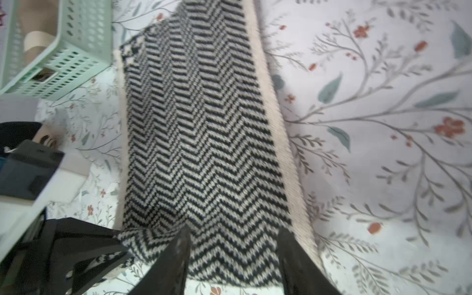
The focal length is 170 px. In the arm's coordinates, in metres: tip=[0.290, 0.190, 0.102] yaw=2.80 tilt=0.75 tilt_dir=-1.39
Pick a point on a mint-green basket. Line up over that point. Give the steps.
Mint-green basket: at (77, 55)
Where the gripper would land: (267, 212)
Error right in the image: about -0.326 m
Error up in the image: about 0.226 m
Image right, in the arm's axes = (cos(yaw), sin(yaw)) = (cos(2.80), sin(2.80)) = (-0.942, 0.335)
Image up, in the arm's axes = (-sin(yaw), cos(yaw)) = (-0.335, -0.942)
Move = error right * image right + error up * image up = -0.326 * (-0.942, 0.335) + 0.226 * (-0.335, -0.942) = (0.231, -0.322) m
Goal = tip + move = (0.290, 0.190) + (0.231, -0.322) = (0.521, -0.132) m
Distance to move = sqrt(0.231^2 + (-0.322)^2) = 0.396 m
Already lined up (within 0.02 m)? 0.396 >= 0.02, so no
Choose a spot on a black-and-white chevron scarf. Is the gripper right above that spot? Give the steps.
Black-and-white chevron scarf: at (205, 177)
Where the gripper would land: (267, 212)
Error right in the image: about -0.072 m
Error up in the image: about 0.031 m
Image right, in the arm's axes = (cos(yaw), sin(yaw)) = (cos(2.80), sin(2.80)) = (-0.942, 0.335)
Image up, in the arm's axes = (-sin(yaw), cos(yaw)) = (-0.335, -0.942)
Move = error right * image right + error up * image up = -0.072 * (-0.942, 0.335) + 0.031 * (-0.335, -0.942) = (0.057, -0.053) m
Goal = tip + move = (0.290, 0.190) + (0.057, -0.053) = (0.347, 0.137) m
Distance to move = sqrt(0.057^2 + (-0.053)^2) = 0.078 m
Lined up (within 0.02 m)? 0.078 >= 0.02, so no
